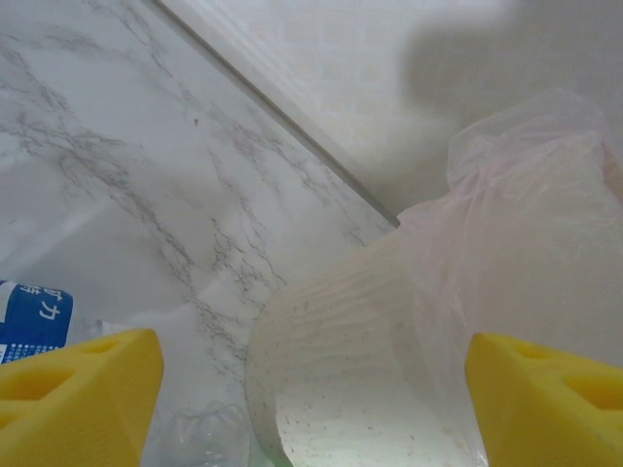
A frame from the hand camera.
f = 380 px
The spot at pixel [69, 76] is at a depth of 334 mm.
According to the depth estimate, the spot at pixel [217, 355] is 339 mm from the camera.
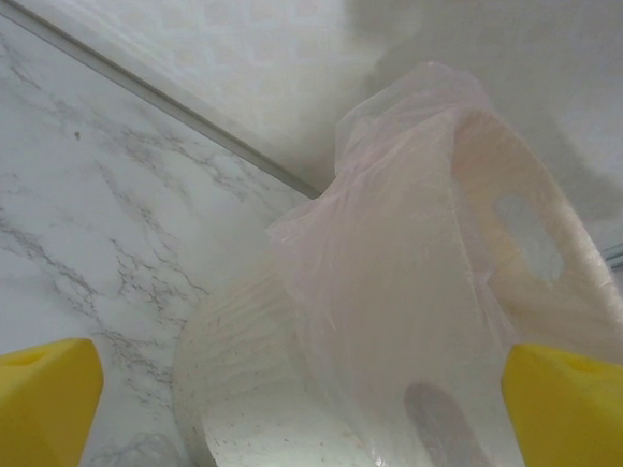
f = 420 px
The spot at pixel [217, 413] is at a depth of 308 mm.
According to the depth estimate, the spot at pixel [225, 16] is 430 mm from the camera.
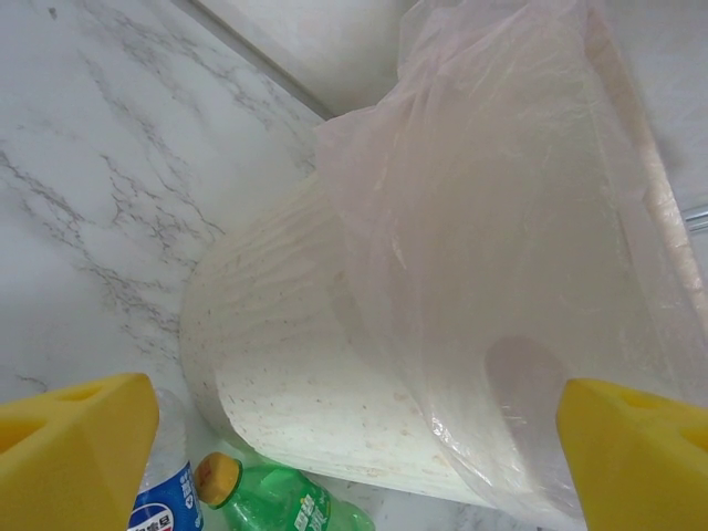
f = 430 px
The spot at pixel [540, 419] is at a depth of 142 mm.
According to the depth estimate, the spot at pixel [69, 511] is 68 mm from the camera.
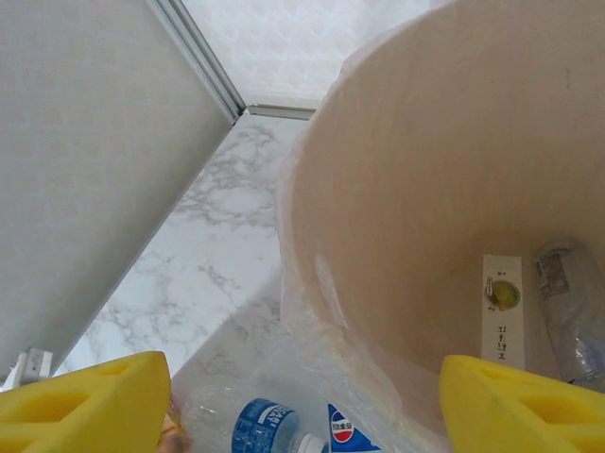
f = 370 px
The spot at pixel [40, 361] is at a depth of 385 mm.
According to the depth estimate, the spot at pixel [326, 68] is 608 mm from the camera.
